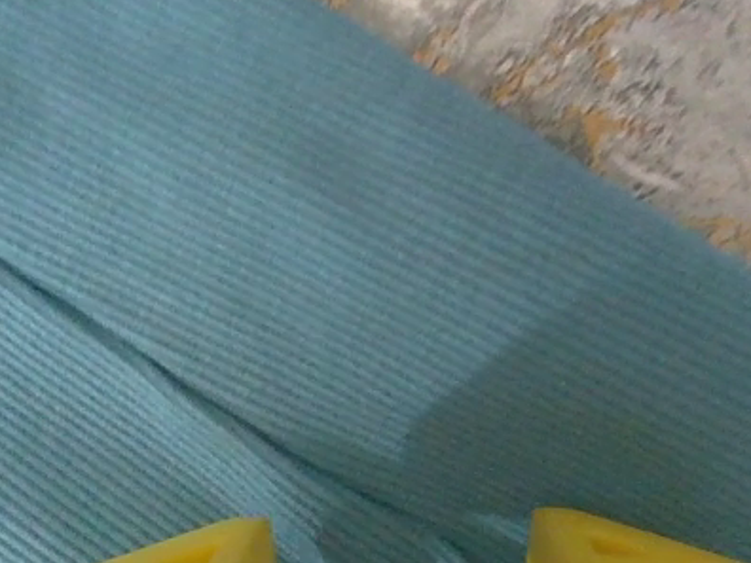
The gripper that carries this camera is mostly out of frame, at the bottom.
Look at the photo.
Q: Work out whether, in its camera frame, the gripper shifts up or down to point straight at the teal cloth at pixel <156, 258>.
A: up
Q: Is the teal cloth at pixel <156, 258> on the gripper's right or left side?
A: left
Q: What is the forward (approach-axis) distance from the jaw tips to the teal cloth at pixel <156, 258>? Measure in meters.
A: 0.023
